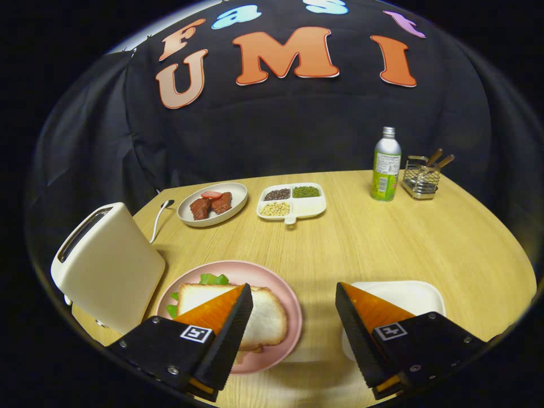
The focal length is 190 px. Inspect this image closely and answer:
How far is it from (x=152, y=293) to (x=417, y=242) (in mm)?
498

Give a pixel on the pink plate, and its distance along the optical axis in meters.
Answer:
(289,300), 0.205 meters

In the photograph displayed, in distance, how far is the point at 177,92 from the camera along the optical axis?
1.995ft

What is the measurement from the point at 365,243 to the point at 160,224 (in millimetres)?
524

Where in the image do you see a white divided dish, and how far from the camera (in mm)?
[292, 201], 455 mm

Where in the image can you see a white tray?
(413, 294)

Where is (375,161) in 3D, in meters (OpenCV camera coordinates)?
(0.241, -0.118, 0.378)

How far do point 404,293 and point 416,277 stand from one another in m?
0.055

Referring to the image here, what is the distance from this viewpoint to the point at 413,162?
1.253 ft

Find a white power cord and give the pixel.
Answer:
(160,215)

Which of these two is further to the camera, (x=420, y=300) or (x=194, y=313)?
(x=420, y=300)

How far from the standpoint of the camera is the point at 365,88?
47.0 cm

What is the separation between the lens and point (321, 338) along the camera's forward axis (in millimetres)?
162

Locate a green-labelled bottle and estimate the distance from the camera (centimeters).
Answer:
(386, 164), 34.9 centimeters

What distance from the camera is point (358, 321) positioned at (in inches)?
2.94

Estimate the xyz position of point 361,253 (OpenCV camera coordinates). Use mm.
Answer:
(152, 98, 282)

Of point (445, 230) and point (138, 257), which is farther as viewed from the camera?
point (445, 230)

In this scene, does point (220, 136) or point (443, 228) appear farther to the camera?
point (220, 136)

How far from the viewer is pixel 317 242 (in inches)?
12.96

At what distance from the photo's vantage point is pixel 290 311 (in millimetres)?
193

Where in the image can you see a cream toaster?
(107, 267)

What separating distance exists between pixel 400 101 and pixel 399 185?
0.380 meters

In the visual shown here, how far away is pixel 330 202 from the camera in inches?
18.07
